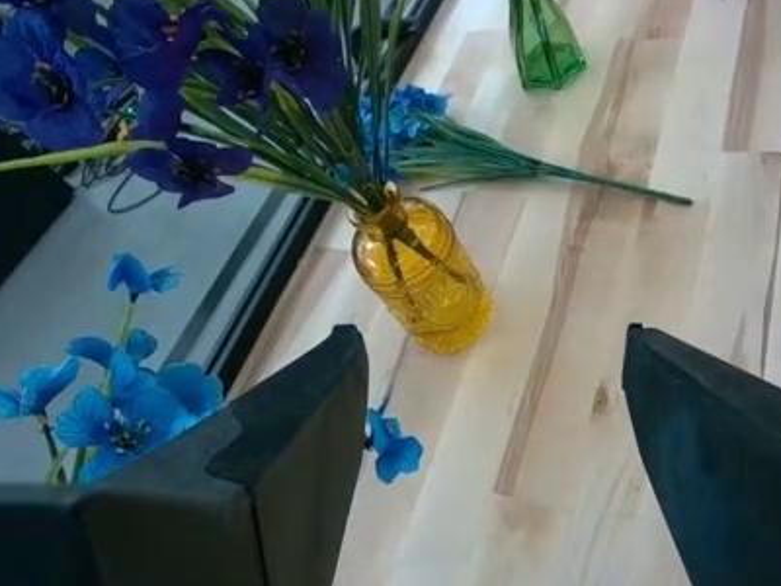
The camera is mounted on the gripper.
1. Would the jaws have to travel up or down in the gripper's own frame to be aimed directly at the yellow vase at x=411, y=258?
Down
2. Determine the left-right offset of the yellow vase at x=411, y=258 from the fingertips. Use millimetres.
Left 29 mm
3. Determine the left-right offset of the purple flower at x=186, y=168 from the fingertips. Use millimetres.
Left 86 mm
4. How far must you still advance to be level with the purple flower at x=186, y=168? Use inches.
3.4 in
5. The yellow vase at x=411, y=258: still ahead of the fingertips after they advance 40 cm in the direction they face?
No
